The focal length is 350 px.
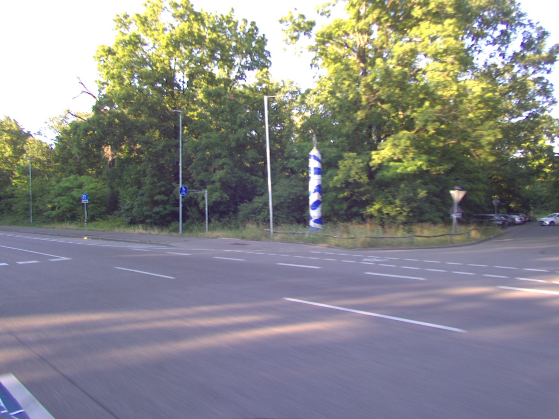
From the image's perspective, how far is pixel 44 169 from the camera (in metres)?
50.4

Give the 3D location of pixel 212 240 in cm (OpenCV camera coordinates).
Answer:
(-405, 181, 2082)

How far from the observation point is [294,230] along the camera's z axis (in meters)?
19.6

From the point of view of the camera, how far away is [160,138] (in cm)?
3187

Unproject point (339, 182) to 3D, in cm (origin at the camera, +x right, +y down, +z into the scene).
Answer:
(333, -149, 1959)

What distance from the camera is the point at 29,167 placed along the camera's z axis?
164ft

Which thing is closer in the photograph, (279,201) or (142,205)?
(279,201)

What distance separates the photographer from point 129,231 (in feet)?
97.1

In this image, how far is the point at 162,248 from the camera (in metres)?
17.7

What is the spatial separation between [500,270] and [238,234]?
13.7 metres

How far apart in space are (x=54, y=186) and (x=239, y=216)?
28.8 m

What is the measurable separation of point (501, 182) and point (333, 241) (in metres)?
45.3

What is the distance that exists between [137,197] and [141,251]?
14529 mm

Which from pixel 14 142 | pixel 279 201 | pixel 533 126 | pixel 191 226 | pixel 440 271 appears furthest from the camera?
pixel 14 142

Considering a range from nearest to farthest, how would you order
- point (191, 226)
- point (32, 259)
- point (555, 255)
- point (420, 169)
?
1. point (32, 259)
2. point (555, 255)
3. point (420, 169)
4. point (191, 226)

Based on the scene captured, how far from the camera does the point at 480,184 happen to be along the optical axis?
29574 millimetres

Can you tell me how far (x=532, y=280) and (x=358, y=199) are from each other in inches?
490

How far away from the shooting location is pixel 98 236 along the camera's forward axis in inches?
1068

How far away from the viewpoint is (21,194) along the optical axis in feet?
141

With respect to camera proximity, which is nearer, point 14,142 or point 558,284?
point 558,284

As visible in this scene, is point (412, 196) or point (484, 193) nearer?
point (412, 196)

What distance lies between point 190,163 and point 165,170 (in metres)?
2.60

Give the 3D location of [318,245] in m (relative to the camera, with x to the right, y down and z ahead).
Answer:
(1.89, 1.67, 16.91)
